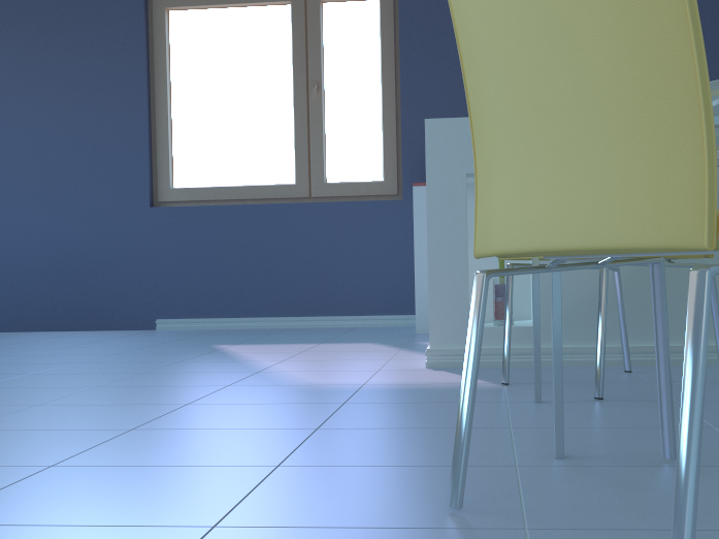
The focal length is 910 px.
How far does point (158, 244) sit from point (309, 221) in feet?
2.96

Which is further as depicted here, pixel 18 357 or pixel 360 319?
pixel 360 319

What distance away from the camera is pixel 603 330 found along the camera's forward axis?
7.00 feet

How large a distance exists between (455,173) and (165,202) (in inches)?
113

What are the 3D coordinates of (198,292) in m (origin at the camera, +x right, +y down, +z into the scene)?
(-0.93, 0.14, 5.32)

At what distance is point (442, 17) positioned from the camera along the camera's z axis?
5127 mm

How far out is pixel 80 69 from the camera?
542 centimetres

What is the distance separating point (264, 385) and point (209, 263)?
2.81 m

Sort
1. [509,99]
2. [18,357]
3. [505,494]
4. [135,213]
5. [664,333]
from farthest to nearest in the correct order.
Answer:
[135,213] > [18,357] > [664,333] > [505,494] > [509,99]

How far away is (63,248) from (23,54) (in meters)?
1.16

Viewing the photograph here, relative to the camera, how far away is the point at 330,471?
145 centimetres

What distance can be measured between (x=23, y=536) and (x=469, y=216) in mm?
2351

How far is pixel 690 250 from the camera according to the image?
0.97 meters

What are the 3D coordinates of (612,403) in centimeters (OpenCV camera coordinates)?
(58, 31, 208)

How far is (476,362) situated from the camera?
119 cm

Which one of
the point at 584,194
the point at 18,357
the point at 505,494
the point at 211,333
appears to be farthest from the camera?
the point at 211,333

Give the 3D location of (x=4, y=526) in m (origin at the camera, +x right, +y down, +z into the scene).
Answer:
(-0.45, 0.33, 1.18)

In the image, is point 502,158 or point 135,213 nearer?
point 502,158

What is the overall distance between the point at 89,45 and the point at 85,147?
0.59m

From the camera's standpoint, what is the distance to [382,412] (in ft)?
6.68

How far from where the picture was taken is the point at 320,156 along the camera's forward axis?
17.3 ft

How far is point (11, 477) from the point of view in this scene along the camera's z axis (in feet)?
4.83
